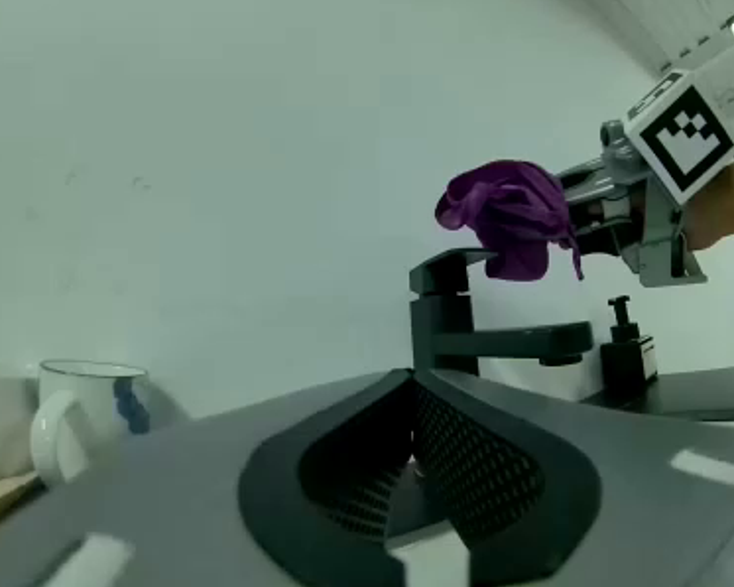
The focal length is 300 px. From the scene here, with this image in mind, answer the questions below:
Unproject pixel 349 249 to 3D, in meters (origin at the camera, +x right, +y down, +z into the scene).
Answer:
(-0.018, -0.043, 0.293)

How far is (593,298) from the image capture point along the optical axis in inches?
15.84

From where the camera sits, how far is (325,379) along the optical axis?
268mm

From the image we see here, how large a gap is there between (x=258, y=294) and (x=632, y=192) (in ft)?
1.050

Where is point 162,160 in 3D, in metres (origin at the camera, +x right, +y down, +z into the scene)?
(-0.203, -0.118, 0.245)

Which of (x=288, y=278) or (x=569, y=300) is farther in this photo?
(x=569, y=300)

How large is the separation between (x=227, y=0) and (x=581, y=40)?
1.224m

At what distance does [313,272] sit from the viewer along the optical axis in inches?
10.98

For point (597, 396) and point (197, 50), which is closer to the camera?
point (197, 50)

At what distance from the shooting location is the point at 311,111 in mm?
301

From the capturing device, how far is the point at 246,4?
11.42 inches

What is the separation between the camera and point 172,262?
0.241m

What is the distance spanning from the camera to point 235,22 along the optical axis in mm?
282

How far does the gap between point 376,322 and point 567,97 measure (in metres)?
0.713

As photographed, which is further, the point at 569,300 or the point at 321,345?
the point at 569,300

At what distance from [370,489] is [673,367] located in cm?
78.9

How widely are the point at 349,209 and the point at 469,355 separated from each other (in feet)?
0.619

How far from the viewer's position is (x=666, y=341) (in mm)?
475

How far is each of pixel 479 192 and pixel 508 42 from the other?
2.015 feet

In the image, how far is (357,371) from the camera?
278 millimetres

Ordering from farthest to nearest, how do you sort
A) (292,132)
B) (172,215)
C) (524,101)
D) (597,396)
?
(524,101), (597,396), (292,132), (172,215)

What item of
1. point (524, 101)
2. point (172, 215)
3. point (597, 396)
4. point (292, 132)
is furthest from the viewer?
point (524, 101)

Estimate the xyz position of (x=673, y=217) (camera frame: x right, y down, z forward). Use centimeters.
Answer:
(23.1, -4.5, 15.0)
